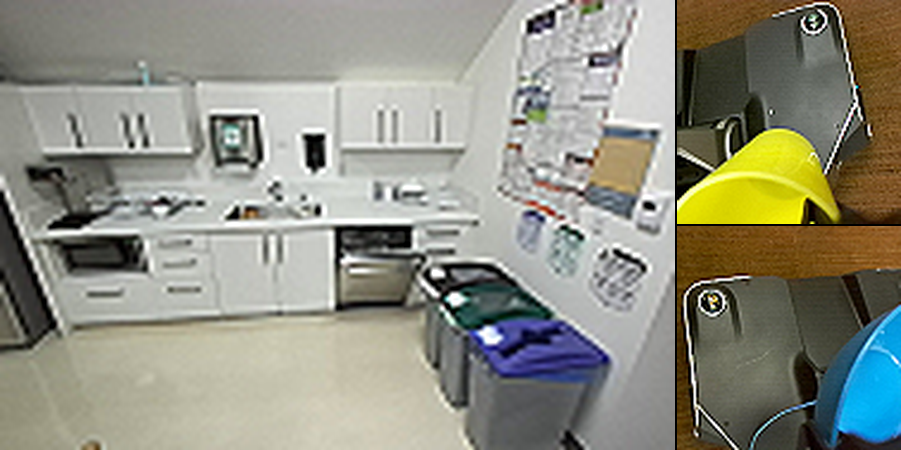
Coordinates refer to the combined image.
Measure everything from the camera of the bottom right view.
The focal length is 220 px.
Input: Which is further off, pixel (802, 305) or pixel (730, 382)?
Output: pixel (802, 305)
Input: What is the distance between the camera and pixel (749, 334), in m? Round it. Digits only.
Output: 0.44
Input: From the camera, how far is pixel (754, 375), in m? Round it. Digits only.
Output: 0.42
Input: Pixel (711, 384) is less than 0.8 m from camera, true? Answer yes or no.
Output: Yes.
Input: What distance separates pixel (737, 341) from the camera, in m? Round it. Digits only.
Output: 0.43
